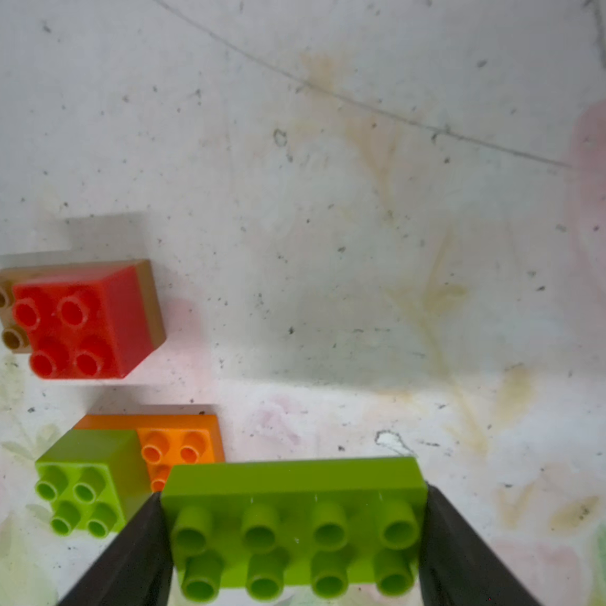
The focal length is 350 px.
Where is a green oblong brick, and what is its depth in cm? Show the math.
Location: (292, 537)
Edge pixels: (170, 535), (421, 526)
Size in the image = sqrt((421 - 170)^2 + (535 - 526)^2) = 251 px
True size ≈ 5.8 cm
Distance from the camera = focal length * true size / size in the image = 350 * 5.8 / 251 = 8.1 cm
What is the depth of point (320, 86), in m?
0.106
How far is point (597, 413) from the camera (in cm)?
12.5
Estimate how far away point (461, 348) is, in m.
0.125
